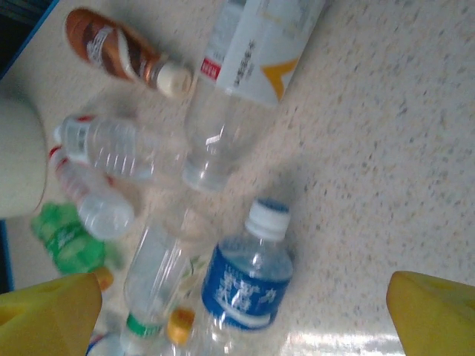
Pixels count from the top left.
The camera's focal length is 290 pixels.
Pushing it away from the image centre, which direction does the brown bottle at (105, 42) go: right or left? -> left
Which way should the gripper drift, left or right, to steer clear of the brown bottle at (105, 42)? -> right
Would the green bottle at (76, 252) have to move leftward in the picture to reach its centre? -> no
